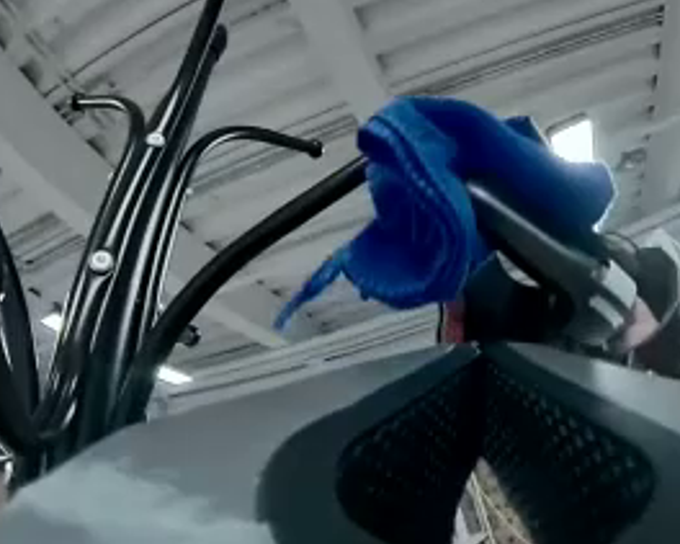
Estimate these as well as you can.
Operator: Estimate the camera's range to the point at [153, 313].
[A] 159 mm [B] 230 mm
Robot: B
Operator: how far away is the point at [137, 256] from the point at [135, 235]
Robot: 12 mm
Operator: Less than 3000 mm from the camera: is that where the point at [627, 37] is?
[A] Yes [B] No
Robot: A
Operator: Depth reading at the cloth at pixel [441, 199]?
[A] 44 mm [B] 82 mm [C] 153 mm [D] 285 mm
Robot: C
